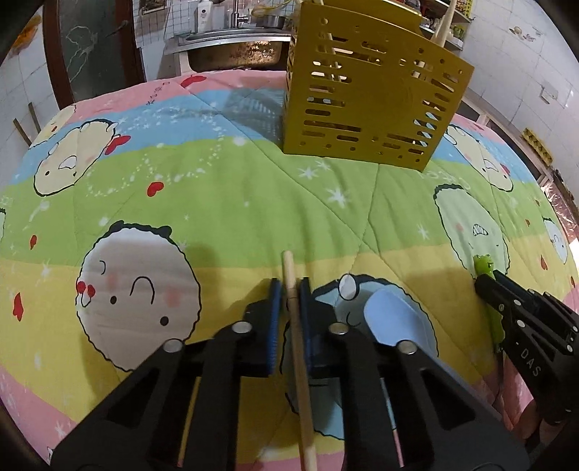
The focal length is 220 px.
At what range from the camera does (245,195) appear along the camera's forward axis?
0.496 feet

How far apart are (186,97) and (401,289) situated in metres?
0.30

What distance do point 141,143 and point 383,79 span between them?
222 millimetres

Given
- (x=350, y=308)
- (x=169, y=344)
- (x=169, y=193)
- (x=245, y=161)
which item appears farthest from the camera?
(x=245, y=161)

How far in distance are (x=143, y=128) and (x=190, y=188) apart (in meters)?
0.13

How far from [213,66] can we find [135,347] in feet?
3.42

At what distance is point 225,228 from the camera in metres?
0.14

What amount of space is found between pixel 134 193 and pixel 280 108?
17.2 cm

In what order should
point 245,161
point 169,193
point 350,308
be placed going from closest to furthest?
point 350,308 → point 169,193 → point 245,161

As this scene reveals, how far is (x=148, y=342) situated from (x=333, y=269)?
11.5cm

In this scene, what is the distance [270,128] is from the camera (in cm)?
19.8

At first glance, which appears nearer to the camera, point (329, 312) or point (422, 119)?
point (329, 312)

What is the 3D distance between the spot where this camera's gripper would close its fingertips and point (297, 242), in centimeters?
2.9

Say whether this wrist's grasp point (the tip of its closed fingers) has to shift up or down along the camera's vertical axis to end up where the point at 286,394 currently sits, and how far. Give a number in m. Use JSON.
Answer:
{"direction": "down", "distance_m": 0.046}

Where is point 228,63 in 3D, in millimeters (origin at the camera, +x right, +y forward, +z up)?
(-263, 746, 726)

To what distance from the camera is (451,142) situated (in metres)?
0.25

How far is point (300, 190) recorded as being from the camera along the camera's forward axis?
0.16m

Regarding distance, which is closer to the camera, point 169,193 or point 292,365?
point 292,365

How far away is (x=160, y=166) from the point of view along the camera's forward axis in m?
0.16

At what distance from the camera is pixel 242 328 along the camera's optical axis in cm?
7.7

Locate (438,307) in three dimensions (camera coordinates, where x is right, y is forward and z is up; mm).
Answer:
(100, 119, -51)

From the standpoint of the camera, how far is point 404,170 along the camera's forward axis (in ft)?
0.63

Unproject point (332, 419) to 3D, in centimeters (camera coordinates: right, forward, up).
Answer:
(2.2, 8.1, -9.5)

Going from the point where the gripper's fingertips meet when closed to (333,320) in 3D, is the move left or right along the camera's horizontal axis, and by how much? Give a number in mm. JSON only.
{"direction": "right", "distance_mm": 19}

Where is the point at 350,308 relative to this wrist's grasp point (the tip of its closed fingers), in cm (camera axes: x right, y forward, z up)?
(3.4, -1.4, -0.9)

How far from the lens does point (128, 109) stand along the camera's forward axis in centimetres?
21.2

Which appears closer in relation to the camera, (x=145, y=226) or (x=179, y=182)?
(x=145, y=226)
